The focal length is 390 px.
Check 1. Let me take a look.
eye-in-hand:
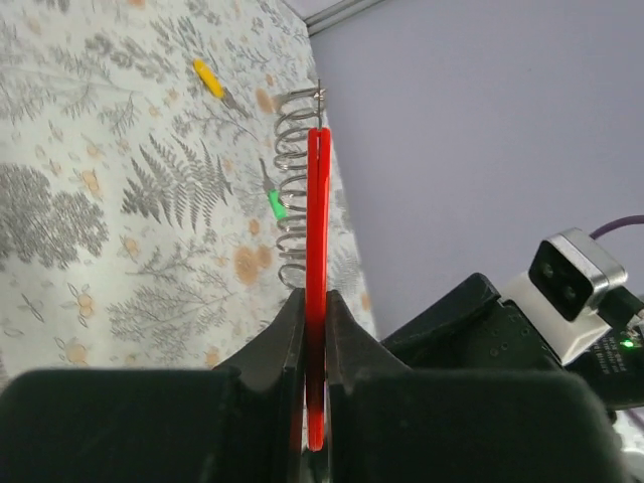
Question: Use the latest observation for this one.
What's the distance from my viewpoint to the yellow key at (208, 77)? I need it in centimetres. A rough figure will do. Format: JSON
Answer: {"answer_cm": 46}

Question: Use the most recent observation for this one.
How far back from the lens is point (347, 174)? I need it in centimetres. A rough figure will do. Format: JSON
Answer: {"answer_cm": 85}

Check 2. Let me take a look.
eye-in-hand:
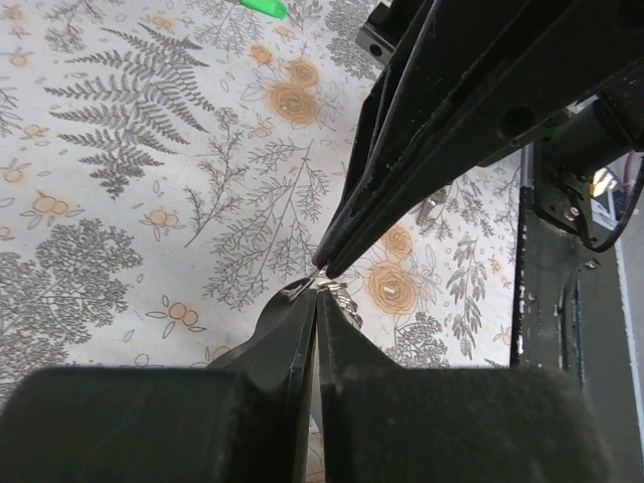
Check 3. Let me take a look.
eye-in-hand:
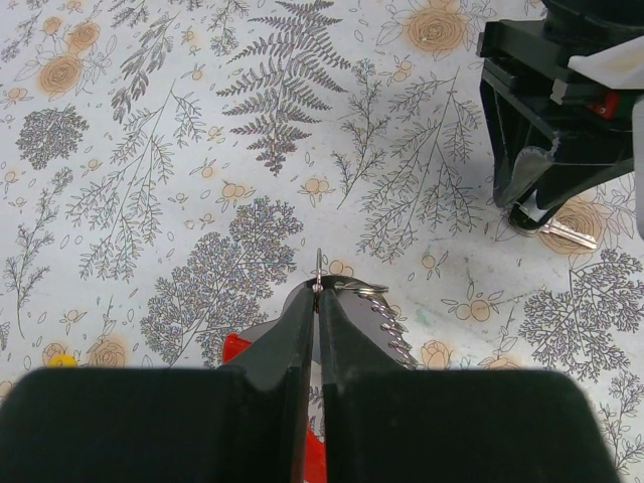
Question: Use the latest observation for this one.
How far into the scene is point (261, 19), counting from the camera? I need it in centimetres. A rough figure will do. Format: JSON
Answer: {"answer_cm": 32}

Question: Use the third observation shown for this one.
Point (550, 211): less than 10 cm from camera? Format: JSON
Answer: {"answer": false}

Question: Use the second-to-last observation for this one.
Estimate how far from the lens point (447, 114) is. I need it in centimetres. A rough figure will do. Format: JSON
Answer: {"answer_cm": 11}

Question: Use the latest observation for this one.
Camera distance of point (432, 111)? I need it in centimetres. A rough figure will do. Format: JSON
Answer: {"answer_cm": 27}

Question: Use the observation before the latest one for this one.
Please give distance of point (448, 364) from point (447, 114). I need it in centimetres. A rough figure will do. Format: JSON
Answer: {"answer_cm": 21}

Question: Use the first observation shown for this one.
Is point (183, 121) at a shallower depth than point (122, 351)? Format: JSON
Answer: {"answer": false}

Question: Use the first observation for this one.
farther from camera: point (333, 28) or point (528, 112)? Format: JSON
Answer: {"answer": "point (333, 28)"}

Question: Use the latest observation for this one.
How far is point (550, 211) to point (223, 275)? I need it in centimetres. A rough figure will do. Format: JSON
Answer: {"answer_cm": 21}

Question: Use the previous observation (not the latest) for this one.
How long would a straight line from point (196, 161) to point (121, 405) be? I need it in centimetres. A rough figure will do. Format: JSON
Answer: {"answer_cm": 25}

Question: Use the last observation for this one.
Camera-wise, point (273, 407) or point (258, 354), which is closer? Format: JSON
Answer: {"answer": "point (273, 407)"}

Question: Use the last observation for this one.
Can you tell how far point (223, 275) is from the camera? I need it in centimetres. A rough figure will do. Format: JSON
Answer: {"answer_cm": 26}

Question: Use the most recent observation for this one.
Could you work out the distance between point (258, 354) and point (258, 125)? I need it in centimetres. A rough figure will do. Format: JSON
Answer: {"answer_cm": 24}

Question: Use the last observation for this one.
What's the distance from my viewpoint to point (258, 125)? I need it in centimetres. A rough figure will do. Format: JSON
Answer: {"answer_cm": 29}

